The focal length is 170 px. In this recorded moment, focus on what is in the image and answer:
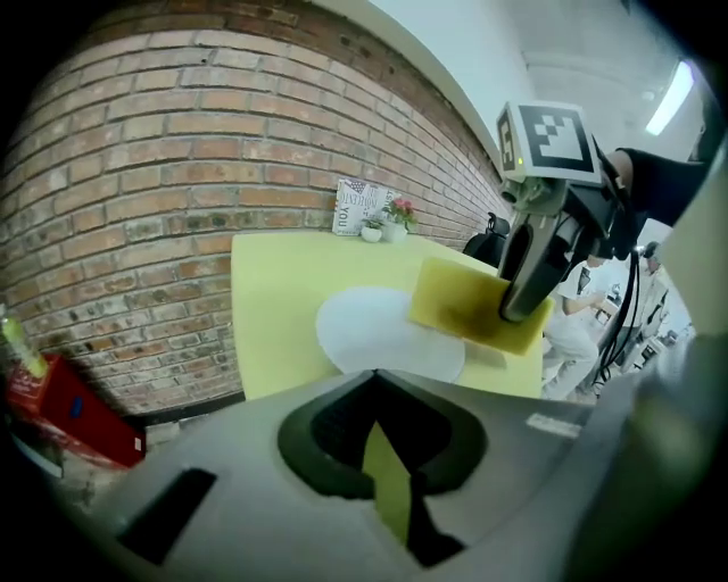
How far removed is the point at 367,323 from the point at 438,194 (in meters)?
0.899

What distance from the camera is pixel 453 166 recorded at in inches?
30.03

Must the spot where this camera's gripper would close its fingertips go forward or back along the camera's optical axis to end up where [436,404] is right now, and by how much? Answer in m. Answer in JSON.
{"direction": "back", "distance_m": 0.049}

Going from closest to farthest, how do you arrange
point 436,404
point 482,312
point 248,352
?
point 436,404 < point 248,352 < point 482,312

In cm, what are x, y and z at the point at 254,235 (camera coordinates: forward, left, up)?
(37.8, 29.1, 13.3)

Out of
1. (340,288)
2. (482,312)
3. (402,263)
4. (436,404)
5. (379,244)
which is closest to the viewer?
(436,404)

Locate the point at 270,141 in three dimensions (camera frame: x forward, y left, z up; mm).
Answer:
(306, 240, 359)

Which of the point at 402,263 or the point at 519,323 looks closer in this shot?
the point at 519,323

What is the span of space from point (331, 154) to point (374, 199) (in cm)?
19.4

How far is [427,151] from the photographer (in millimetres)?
612

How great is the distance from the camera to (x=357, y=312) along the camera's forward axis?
186 mm

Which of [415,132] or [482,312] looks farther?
[415,132]

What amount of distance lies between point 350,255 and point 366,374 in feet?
1.007

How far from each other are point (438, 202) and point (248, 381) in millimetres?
1019

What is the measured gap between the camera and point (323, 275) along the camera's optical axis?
0.264 metres

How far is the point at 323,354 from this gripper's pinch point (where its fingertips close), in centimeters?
5.4

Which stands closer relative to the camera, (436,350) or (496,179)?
(436,350)

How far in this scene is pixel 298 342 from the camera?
0.143 meters

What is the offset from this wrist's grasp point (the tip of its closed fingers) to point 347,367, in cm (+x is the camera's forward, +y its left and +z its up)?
(0.9, 2.4, -0.5)

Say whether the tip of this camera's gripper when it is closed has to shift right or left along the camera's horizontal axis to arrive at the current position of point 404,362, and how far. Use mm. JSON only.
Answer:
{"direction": "right", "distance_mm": 22}

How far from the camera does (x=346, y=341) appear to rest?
0.144m

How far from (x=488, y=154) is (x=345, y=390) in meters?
1.500

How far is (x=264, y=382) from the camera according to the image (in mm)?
103

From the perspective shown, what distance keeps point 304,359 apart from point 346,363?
0.036 meters

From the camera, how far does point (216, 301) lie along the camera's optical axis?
400mm

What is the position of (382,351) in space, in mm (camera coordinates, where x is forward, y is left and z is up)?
(144, -12, -56)

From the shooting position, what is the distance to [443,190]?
2.655 feet
